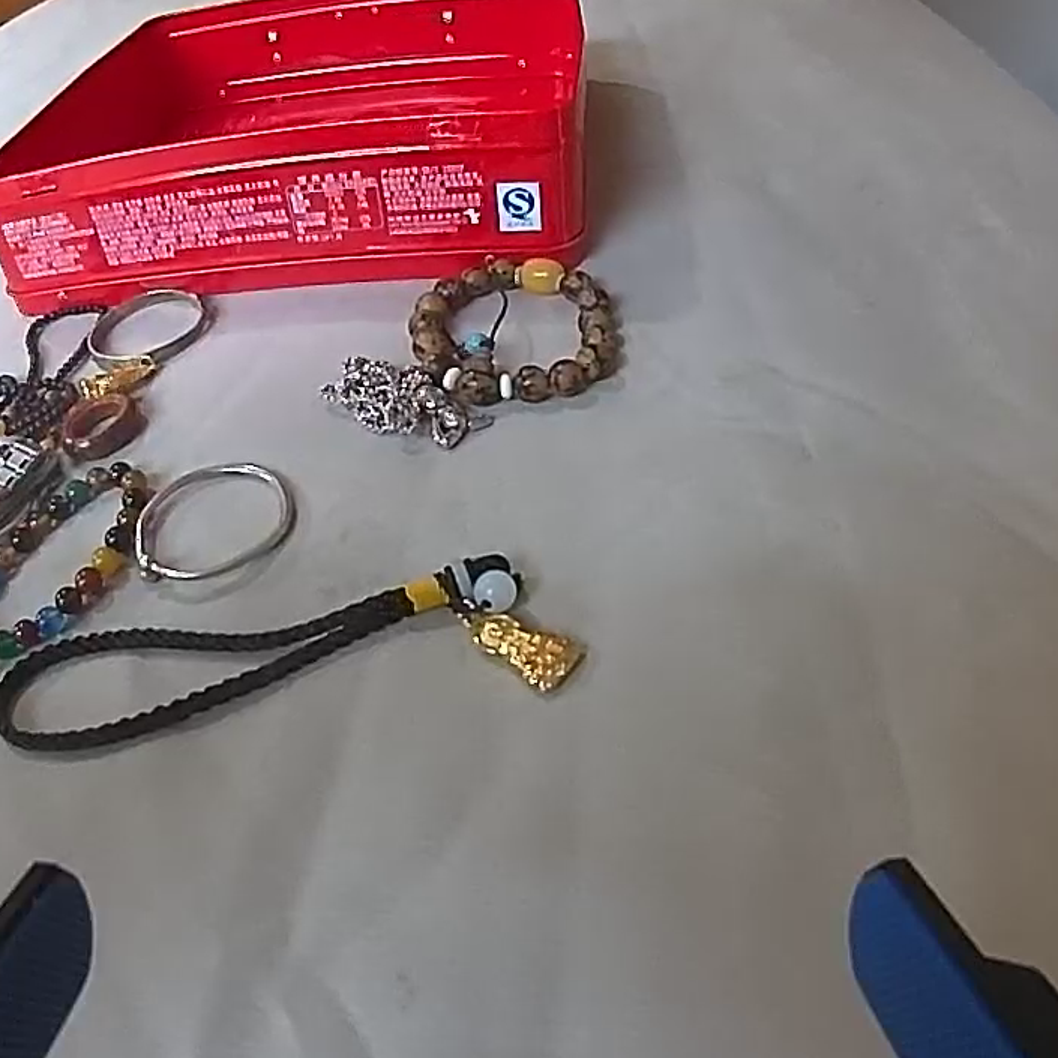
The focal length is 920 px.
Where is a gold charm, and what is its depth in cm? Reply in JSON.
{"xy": [507, 641], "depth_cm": 21.9}
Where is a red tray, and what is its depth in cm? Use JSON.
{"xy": [365, 126], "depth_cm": 28.1}
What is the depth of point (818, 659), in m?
0.213
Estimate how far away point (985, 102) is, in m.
0.452
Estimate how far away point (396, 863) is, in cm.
18.9
